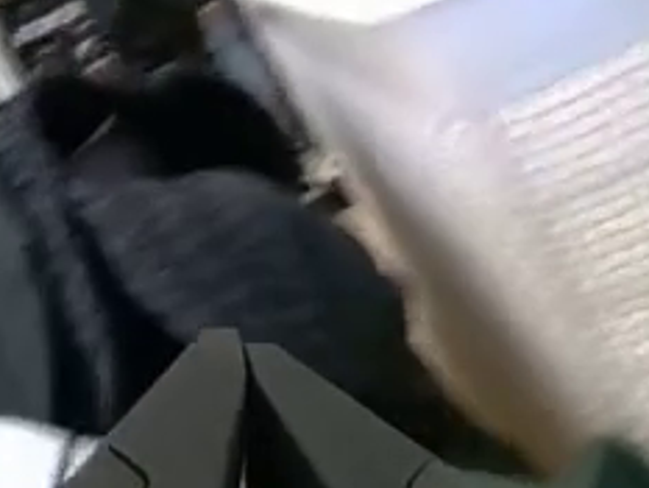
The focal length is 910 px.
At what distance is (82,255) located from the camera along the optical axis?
25.0 centimetres

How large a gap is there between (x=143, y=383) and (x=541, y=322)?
0.100 metres

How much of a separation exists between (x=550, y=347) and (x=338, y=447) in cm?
16.0

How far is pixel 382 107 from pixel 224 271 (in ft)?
0.193

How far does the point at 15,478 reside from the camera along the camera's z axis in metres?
0.187

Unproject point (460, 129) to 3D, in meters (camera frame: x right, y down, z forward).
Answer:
(0.028, -0.024, 0.201)

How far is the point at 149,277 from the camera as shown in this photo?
236 millimetres

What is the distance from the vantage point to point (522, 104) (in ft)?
0.646

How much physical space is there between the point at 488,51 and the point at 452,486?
0.134 metres

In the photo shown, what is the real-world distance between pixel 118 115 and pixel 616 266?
18.9 cm

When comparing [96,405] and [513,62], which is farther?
[96,405]

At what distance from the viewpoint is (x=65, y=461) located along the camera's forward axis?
7.55 inches

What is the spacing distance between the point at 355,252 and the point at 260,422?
0.172m

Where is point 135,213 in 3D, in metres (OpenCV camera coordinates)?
(-0.054, -0.009, 0.252)

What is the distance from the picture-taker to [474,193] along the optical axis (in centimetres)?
21.3

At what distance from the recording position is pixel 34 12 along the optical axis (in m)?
0.573

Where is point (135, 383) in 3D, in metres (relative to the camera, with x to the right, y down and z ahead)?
(-0.050, 0.037, 0.236)

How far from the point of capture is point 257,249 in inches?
9.58

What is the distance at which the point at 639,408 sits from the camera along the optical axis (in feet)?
0.743
